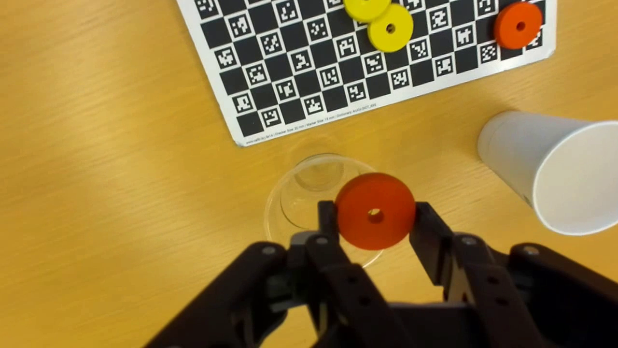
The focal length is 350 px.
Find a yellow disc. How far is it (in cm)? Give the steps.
Pixel: (391, 28)
Edge pixels: (380, 16), (405, 45)
Apparent size = √((405 - 380)² + (45 - 16)²) = 38 px
True size ≈ 3.1 cm
Distance from the camera = focal length × true size / apparent size = 350 × 3.1 / 38 = 28.6 cm
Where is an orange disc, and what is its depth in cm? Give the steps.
Pixel: (374, 202)
Edge pixels: (371, 173), (380, 249)
Apparent size = √((380 - 371)² + (249 - 173)²) = 77 px
True size ≈ 3.6 cm
Distance from the camera = focal length × true size / apparent size = 350 × 3.6 / 77 = 16.4 cm
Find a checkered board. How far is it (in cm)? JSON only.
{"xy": [299, 73], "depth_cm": 30.7}
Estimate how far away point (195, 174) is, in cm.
34.6
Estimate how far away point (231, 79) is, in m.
0.305
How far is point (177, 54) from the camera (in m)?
0.304
